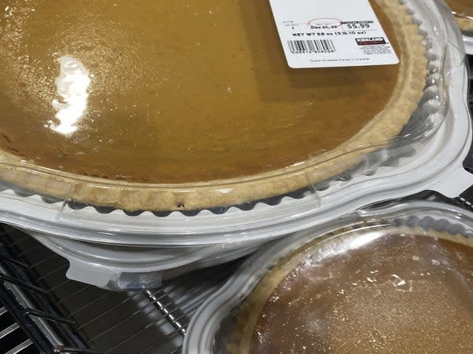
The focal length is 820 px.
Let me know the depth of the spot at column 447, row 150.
Its depth is about 0.431 m.

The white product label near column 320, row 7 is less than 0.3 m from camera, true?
No

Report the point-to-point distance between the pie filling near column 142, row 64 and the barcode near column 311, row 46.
Just about 0.096 m.

